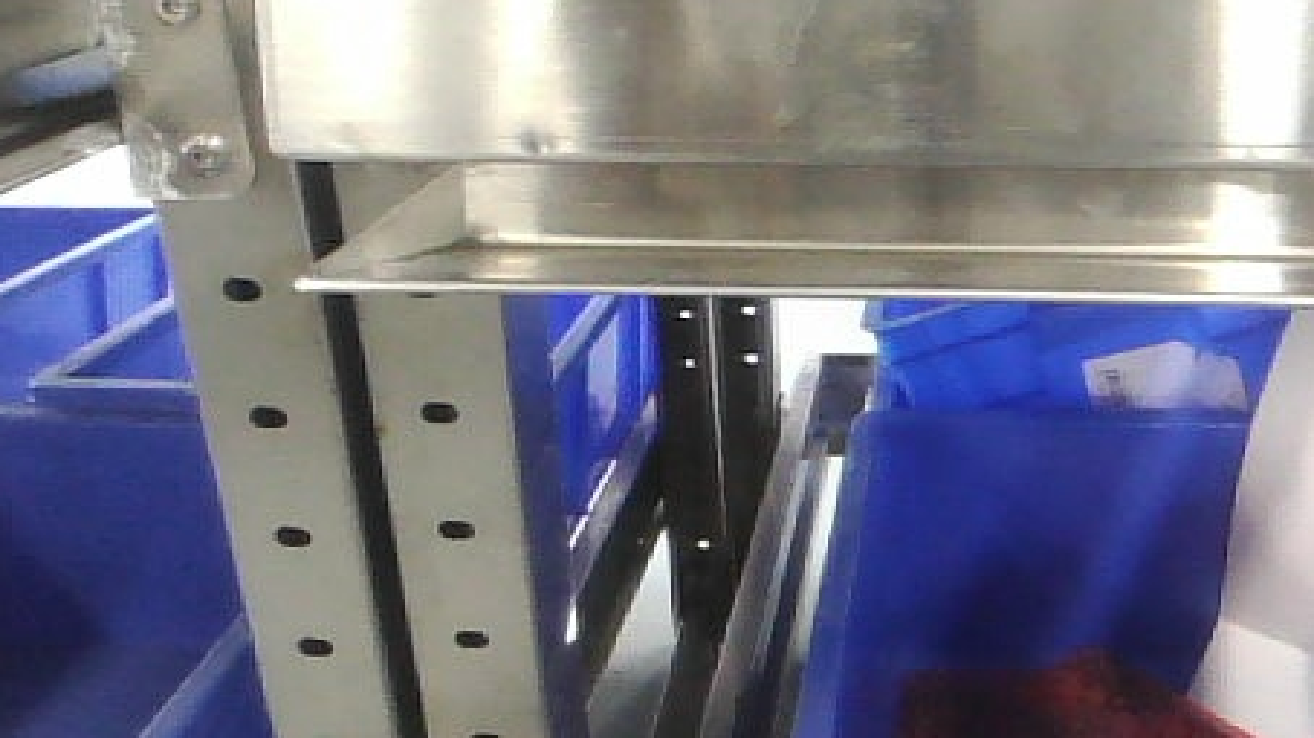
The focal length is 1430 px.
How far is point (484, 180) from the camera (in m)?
0.34
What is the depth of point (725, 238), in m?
0.34
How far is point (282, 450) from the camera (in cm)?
49.4
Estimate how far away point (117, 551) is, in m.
0.96
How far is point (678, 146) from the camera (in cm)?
30.5
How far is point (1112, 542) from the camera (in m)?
0.92
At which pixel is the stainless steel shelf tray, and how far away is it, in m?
(1312, 68), 0.293 m
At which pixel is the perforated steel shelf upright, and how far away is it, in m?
(371, 513), 0.504 m
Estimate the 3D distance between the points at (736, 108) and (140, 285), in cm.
124.3
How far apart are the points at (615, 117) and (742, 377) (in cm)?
100.0
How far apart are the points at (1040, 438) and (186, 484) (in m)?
0.56
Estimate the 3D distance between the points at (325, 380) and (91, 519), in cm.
59.9
